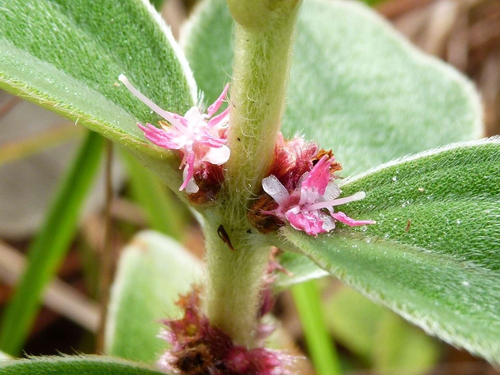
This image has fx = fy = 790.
1. Which object has the greater depth, the fuzzy green leaf located at x=146, y=295 or the hairy green stem located at x=234, y=279?
Options: the hairy green stem | the fuzzy green leaf
the fuzzy green leaf
2. Can you tell how far the small pink floret located at x=189, y=134 is from the camera?
Options: 104 millimetres | 48 millimetres | 226 millimetres | 22 millimetres
48 millimetres
3. Can you tell how far the reddish-brown flower base located at x=288, y=177 is from the camera?
Options: 298 millimetres | 50 millimetres | 91 millimetres | 164 millimetres
50 millimetres
4. From the camera, how far is the flower cluster at node located at x=302, y=190?
Options: 48 millimetres | 25 millimetres
48 millimetres
5. What's the distance from my viewpoint to the spot at x=485, y=270?
Options: 66 millimetres | 30 millimetres | 45 millimetres
45 millimetres
